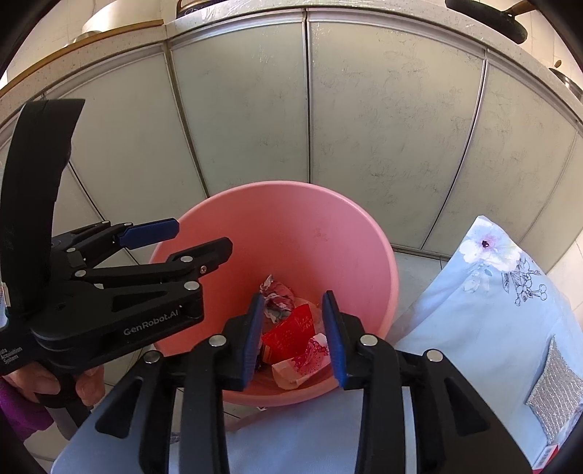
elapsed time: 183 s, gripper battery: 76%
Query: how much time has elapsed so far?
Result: 183 s have elapsed.
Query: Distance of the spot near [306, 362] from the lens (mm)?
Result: Approximately 252mm
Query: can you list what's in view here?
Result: there's a black gripper, a pink tub with crumpled wrappers inside, a light blue cloth with a flower print, a grey mesh patch, a hand, cabinet doors and part of a pan on the counter.
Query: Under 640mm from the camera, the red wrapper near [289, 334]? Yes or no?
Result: Yes
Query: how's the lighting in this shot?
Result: bright and fairly even
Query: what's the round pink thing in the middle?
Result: it's a plastic tub or bowl with some wrappers in it.
